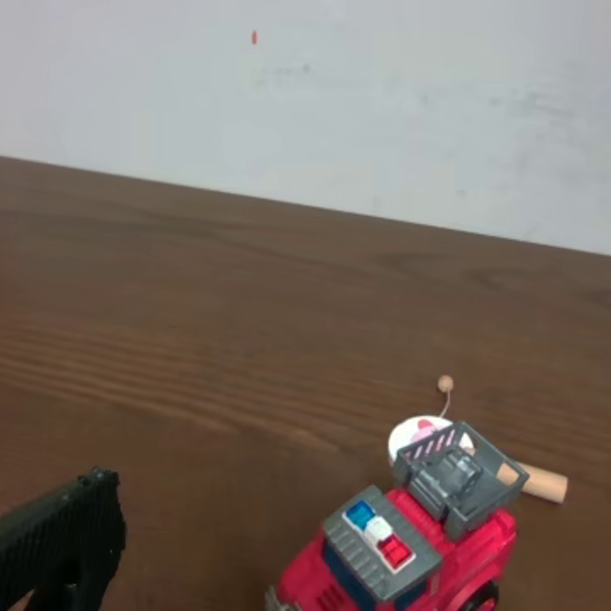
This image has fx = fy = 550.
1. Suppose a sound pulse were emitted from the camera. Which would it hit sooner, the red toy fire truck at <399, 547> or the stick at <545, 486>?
The red toy fire truck
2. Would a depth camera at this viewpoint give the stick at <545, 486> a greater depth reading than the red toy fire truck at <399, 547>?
Yes
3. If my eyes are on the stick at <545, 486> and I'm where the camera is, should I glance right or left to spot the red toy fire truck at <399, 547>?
Left
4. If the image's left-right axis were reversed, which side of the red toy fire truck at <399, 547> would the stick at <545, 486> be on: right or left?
Left
